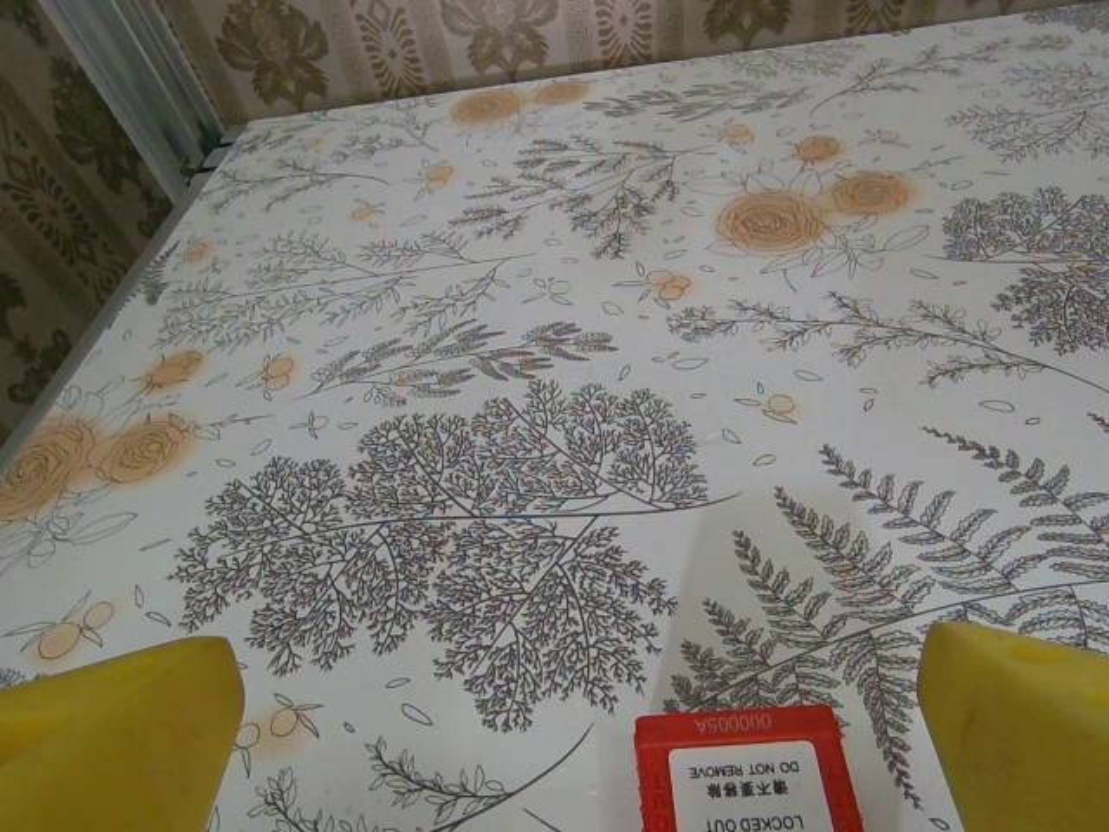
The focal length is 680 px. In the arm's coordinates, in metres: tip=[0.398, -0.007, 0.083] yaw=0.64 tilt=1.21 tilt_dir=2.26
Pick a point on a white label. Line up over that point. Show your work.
White label: at (765, 787)
Going straight down, the gripper lands at: (616, 793)
Offset right in the picture ≈ 0.029 m
Offset up in the picture ≈ -0.005 m
Picture right, in the arm's axes = (cos(yaw), sin(yaw)) = (cos(0.64), sin(0.64)) = (0.802, 0.597)
Picture up, in the arm's axes = (-sin(yaw), cos(yaw)) = (-0.597, 0.802)
Move = offset right × picture right + offset up × picture up = 0.029 × (0.802, 0.597) + (-0.005) × (-0.597, 0.802) = (0.026, 0.013) m
Target = tip + move = (0.398, -0.007) + (0.026, 0.013) = (0.424, 0.006) m
Distance to move = √(0.026² + 0.013²) = 0.029 m
Lined up to begin with (within 0.02 m)? 0.029 ≥ 0.02, so no
